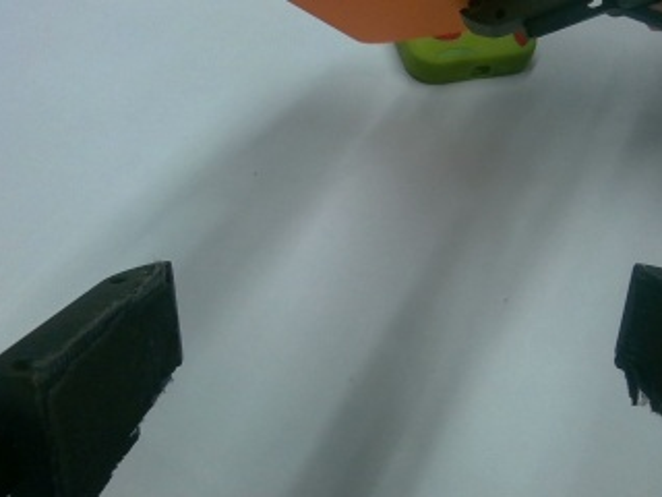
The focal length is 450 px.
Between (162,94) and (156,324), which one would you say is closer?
(156,324)

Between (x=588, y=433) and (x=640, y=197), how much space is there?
0.118m

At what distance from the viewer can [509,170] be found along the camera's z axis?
21.7 cm

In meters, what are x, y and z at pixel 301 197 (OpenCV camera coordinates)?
(-0.014, -0.024, 0.211)

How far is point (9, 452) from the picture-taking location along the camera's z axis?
0.057 metres

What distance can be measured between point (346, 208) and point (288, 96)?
0.247 ft

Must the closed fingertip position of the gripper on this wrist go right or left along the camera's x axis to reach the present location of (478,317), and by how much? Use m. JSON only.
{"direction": "right", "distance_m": 0.046}

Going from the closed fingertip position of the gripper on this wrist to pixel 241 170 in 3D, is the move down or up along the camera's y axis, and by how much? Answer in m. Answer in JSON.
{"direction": "up", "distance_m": 0.045}

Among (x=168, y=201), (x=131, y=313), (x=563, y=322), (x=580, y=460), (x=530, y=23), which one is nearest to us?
(x=131, y=313)

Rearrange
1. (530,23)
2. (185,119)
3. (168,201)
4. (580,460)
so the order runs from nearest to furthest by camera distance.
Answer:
(530,23) → (580,460) → (168,201) → (185,119)

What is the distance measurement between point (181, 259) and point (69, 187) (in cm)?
6.8

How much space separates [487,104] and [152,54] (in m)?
0.186

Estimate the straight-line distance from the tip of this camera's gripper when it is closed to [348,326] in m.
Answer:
0.076

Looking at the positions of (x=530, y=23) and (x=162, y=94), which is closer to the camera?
(x=530, y=23)

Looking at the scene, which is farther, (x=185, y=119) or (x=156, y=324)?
(x=185, y=119)

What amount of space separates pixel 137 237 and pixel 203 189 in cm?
3.6

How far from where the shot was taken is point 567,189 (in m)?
0.212

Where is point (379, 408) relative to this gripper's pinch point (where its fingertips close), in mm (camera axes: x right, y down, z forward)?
(2, 53, 57)

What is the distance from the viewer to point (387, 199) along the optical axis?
0.210m

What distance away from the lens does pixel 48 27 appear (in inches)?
10.41

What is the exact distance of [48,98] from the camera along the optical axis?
24.0cm

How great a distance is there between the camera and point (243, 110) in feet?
0.770

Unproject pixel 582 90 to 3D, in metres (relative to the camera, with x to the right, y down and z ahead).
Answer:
(0.140, -0.088, 0.240)

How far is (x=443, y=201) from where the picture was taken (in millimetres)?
209

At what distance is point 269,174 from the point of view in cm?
21.7

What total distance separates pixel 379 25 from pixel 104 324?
132 mm

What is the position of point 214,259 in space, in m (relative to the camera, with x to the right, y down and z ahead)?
(-0.050, 0.005, 0.198)
